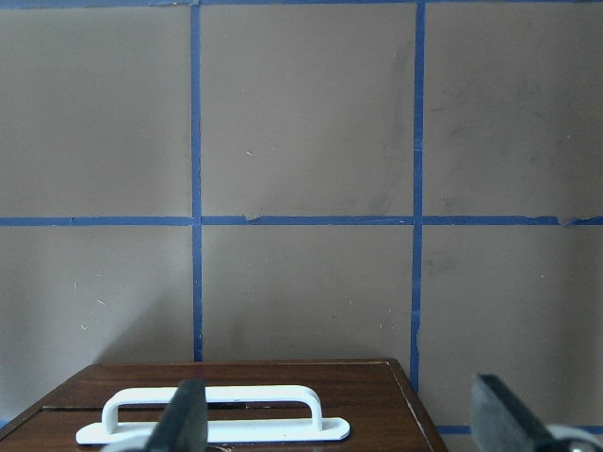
Give me the depth of point (137, 72). about 47.8 centimeters
Give me the depth of point (93, 246). about 49.0 centimeters
Give me the depth of point (412, 148). about 47.9 centimeters
